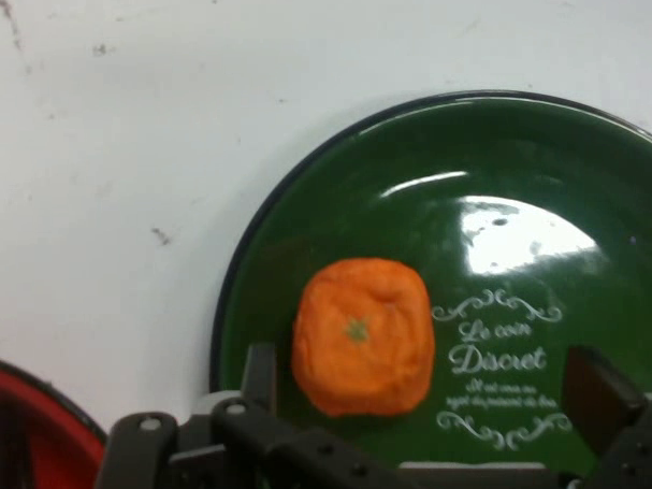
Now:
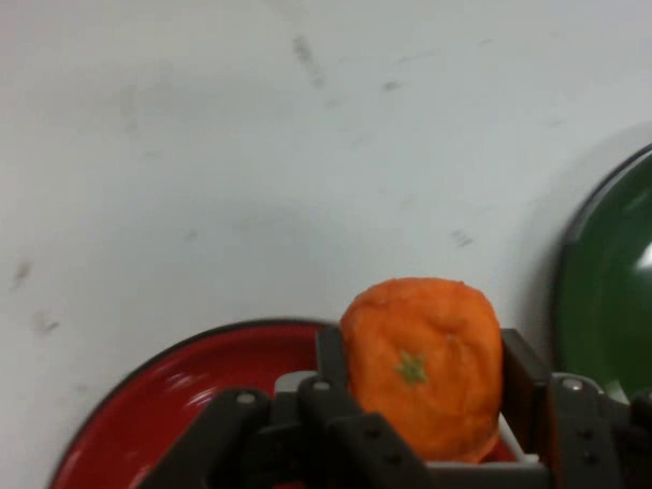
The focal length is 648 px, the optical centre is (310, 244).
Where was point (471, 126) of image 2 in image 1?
[187, 103]
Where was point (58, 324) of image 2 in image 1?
out of view
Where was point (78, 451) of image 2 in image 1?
out of view
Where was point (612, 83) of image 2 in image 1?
[350, 61]
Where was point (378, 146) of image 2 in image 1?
[77, 122]
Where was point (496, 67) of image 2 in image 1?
[224, 34]
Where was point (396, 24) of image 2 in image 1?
out of view
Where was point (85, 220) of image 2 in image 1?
out of view
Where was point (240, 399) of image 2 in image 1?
on the gripper
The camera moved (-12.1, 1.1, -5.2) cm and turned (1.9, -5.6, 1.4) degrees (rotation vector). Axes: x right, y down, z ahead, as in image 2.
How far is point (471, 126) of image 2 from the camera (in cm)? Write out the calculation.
Same point in image 1: (187, 103)
Lens distortion: small
Corrected for the turn = (187, 103) rotated by (-1.9, 5.6, -1.4) degrees = (249, 129)
Disparity in x = 249 - 471 = -222 px
Pixels from centre = 249 - 310 = -61 px
Depth = (focal length · move right - pixels from centre · move ahead) / disparity = (648 · (-12.1) - (-61) · (-5.2)) / (-222) = (-7840.8 - 317.2) / (-222) = -8158 / (-222) = 36.7 cm
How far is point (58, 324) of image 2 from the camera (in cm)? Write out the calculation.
Same point in image 1: out of view, so can't triangulate
Estimated depth ≈ 37.4 cm
